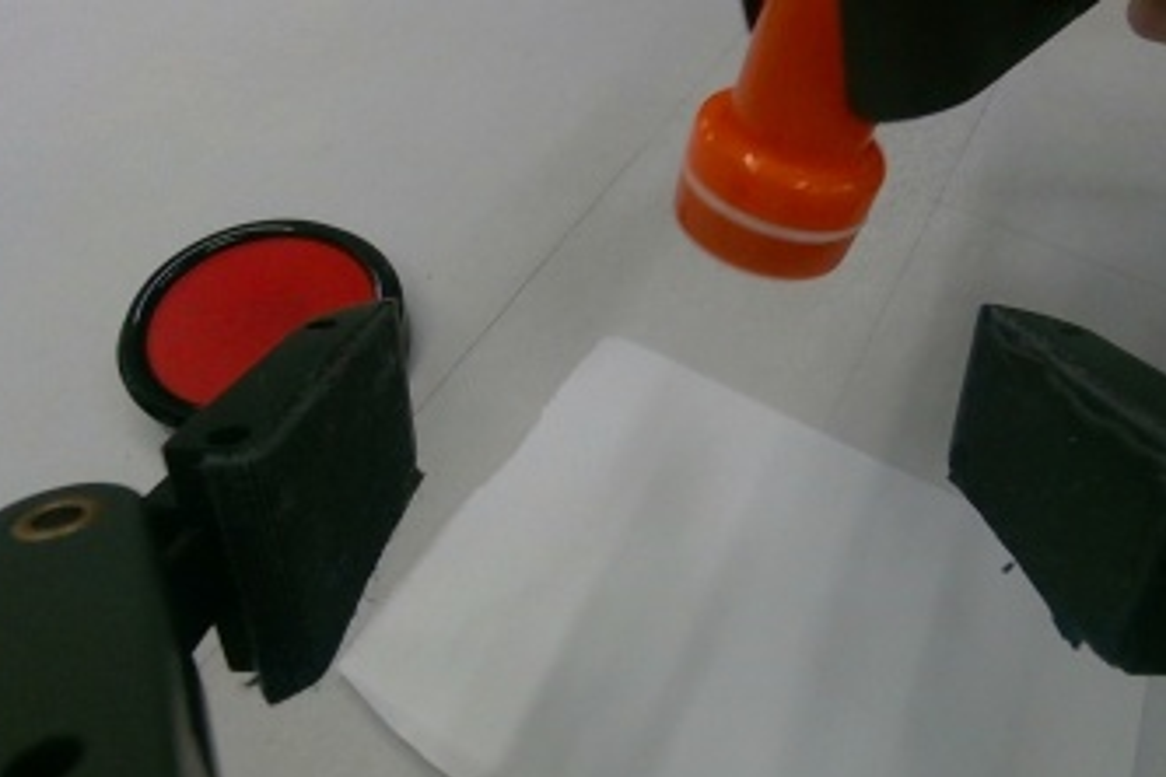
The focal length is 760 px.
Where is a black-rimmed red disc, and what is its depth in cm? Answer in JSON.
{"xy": [264, 274], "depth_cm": 19.9}
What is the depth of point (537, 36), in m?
0.282
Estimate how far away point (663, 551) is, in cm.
17.5
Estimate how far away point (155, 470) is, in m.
0.181
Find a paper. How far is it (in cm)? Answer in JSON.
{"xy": [709, 642], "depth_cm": 16.4}
